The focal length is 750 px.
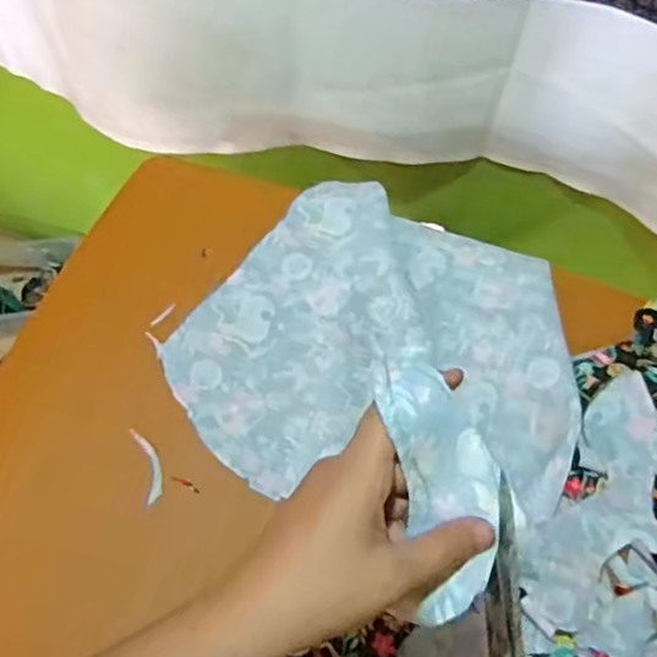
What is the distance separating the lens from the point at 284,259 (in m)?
0.685

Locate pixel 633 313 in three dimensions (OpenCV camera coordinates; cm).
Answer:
(27.4, -1.3, 68.0)

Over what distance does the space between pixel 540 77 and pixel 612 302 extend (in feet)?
0.768

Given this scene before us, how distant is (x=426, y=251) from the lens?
69.8cm

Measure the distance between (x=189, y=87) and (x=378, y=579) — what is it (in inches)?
24.78

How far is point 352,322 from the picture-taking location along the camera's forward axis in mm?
657

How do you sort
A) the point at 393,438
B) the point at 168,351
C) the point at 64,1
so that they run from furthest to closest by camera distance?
the point at 64,1, the point at 168,351, the point at 393,438

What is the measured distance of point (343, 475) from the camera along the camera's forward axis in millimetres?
310

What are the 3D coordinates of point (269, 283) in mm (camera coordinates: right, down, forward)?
(-53, -41, 674)

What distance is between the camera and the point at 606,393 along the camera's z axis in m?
0.623

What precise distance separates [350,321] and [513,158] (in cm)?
31.7

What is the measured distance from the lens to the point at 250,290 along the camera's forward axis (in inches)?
26.44

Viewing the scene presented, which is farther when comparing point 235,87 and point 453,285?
point 235,87

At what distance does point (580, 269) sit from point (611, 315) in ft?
0.834

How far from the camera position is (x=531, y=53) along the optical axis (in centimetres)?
70.8

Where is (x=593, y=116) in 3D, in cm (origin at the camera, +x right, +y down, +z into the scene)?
(26.9, -21.5, 76.5)

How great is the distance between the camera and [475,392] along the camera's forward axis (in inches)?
25.08

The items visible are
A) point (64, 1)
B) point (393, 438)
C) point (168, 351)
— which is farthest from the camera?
point (64, 1)

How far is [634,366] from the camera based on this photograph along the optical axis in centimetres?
63.1

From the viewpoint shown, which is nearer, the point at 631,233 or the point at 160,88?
the point at 160,88

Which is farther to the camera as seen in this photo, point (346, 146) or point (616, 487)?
point (346, 146)

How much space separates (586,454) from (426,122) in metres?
0.382

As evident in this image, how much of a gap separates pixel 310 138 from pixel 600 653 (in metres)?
0.572
